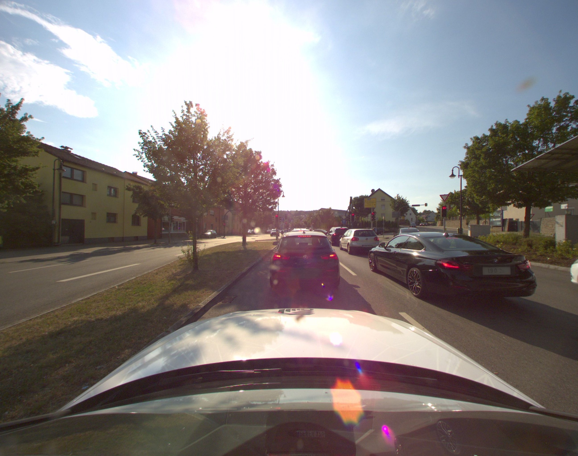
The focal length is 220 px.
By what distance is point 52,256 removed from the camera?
517 inches

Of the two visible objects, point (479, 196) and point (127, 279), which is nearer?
point (127, 279)

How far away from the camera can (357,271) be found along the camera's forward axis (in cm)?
754

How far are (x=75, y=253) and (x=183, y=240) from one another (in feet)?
53.7

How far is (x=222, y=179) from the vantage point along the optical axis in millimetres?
7311

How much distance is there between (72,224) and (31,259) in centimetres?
888

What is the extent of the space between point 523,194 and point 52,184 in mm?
32984

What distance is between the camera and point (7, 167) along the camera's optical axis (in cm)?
1106

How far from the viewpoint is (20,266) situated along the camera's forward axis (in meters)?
9.36

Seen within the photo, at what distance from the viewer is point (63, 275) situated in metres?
7.42

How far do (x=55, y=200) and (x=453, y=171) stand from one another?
110 ft

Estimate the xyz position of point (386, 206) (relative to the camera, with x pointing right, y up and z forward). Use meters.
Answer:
(29.15, 6.32, 67.81)

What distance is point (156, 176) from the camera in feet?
20.7

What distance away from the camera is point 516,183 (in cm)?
1479

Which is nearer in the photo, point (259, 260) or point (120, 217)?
point (259, 260)

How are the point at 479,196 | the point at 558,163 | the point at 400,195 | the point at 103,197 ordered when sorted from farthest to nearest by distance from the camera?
1. the point at 400,195
2. the point at 103,197
3. the point at 479,196
4. the point at 558,163

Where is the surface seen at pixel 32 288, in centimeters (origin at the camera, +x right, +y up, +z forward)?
(-692, -163, 575)

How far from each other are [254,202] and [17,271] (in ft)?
37.1

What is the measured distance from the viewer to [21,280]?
6.69 metres

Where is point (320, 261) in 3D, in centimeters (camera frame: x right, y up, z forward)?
(66, -81, 508)

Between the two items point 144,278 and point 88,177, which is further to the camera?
point 88,177

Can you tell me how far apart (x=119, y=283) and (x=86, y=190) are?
66.1ft

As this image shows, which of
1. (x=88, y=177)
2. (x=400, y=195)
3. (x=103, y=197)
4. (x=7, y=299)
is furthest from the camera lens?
(x=400, y=195)
